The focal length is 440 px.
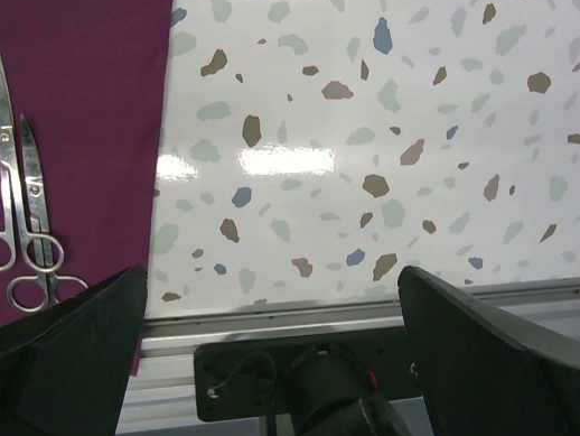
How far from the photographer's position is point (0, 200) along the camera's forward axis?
0.271 metres

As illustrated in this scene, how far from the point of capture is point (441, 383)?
11.3cm

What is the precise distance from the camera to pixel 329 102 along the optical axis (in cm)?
29.3

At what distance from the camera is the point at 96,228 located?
28.9 centimetres

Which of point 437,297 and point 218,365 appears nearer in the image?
point 437,297

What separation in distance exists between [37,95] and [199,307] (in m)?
0.177

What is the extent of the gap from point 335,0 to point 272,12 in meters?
0.040

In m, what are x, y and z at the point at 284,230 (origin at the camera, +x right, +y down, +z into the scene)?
(-0.004, 0.009, 0.318)

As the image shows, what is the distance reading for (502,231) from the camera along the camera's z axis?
35.7 cm

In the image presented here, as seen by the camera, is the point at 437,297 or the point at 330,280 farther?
the point at 330,280

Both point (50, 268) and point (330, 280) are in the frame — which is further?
point (330, 280)

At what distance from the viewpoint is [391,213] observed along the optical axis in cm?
33.1

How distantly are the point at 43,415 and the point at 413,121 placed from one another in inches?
11.14

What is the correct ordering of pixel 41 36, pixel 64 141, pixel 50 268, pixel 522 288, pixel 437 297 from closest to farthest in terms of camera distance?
pixel 437 297, pixel 41 36, pixel 64 141, pixel 50 268, pixel 522 288

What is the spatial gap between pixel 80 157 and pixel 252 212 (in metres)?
0.117

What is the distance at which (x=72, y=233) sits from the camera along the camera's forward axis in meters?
0.287

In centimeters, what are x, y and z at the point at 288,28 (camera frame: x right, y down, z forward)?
(-0.1, -11.6, 27.1)

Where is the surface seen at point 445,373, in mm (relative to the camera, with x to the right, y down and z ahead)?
(39, 39, 111)

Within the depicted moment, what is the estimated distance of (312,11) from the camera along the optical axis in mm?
271

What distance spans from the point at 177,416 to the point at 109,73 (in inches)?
10.53

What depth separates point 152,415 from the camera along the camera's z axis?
35.0 cm

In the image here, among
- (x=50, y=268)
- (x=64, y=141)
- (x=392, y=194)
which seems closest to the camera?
(x=64, y=141)

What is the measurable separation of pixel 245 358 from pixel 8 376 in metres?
0.282
